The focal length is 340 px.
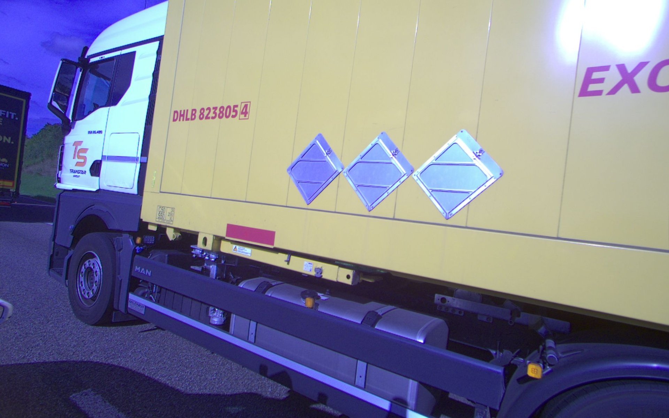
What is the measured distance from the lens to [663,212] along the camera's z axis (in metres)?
1.42

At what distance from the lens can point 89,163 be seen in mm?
4020

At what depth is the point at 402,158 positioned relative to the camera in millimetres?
1987

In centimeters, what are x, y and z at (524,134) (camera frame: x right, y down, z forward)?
(93, -40, 169)

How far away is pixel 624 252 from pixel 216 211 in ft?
8.33

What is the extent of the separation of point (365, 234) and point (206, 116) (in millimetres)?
1775

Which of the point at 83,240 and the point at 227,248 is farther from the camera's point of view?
the point at 83,240

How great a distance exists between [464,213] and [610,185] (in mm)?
621

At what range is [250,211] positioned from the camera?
2.59 m

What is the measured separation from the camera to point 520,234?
167 cm

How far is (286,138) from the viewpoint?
8.00 ft

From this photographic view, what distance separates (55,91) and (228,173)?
2961mm

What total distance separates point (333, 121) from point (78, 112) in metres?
4.11

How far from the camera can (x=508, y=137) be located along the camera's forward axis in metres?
1.71

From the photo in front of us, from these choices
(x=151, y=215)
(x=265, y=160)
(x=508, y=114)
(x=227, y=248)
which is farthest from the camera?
(x=151, y=215)

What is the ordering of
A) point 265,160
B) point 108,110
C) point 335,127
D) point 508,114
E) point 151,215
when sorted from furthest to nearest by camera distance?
point 108,110 > point 151,215 > point 265,160 > point 335,127 > point 508,114

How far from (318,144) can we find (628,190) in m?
1.64

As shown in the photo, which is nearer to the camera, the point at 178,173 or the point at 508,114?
the point at 508,114

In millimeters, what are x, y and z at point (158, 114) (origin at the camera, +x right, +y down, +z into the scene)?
(-1704, -956, 3293)

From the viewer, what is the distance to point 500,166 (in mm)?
1713

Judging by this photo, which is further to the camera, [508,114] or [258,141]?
[258,141]

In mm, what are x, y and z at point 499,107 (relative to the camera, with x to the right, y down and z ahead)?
(834, -544, 1754)

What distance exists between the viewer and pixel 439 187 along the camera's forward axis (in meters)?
1.88
